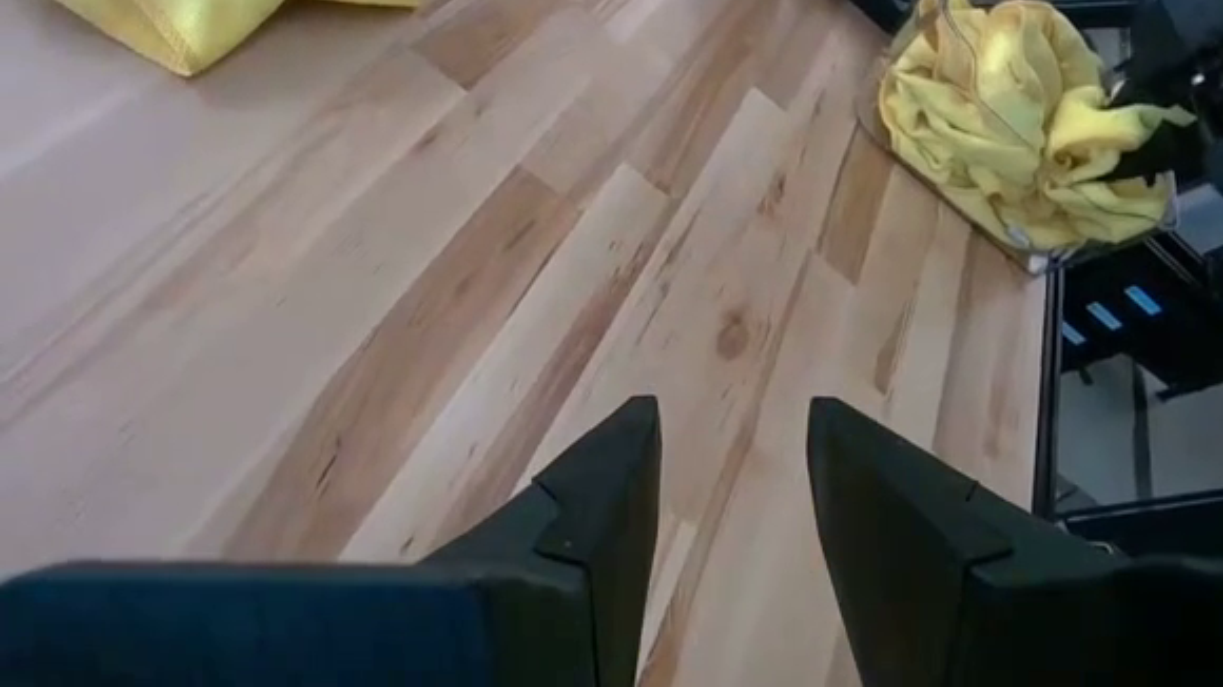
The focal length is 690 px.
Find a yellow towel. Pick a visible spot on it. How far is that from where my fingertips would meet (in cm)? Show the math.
Where the fingertips would meet: pixel (742, 433), depth: about 11.0 cm
Yellow towel: pixel (1004, 127), depth: about 50.2 cm
Ahead = object depth - fingertip depth = 50.2 - 11.0 = 39.2 cm
Right of the fingertips: about 23.0 cm
Down from the fingertips: about -15.7 cm
Total distance = sqrt(ahead^2 + right^2 + down^2) = sqrt(39.2^2 + 23.0^2 + (-15.7)^2) = 48.1 cm
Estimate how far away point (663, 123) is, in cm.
43.9
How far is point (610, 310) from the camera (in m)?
0.360
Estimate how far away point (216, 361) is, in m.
0.260
